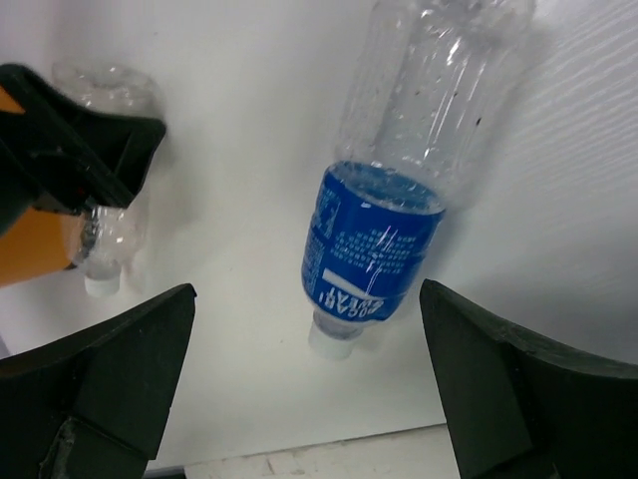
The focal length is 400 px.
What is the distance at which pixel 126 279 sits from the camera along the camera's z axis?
0.409 m

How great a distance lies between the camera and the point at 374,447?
0.298 meters

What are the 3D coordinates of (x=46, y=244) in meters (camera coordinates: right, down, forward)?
(-0.272, 0.003, 0.387)

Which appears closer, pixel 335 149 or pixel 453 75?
pixel 453 75

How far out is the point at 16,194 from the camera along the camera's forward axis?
9.19 inches

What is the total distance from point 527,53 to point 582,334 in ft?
0.468

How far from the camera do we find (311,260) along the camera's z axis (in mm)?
207

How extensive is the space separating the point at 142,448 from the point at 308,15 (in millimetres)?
229

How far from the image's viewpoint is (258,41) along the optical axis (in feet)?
0.823

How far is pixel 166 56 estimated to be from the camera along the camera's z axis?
29.4 cm

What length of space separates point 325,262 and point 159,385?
0.325 feet

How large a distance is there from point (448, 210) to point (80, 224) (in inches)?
13.65

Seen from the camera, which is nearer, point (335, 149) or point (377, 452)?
point (335, 149)

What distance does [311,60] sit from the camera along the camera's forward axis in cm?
23.6

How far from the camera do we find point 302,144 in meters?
0.255

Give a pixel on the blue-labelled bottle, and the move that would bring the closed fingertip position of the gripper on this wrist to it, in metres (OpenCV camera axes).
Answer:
(374, 239), offset (0.030, -0.020, 0.031)

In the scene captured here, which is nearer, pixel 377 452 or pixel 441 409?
pixel 441 409

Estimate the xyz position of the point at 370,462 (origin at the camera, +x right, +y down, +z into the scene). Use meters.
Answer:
(0.038, 0.171, 0.305)
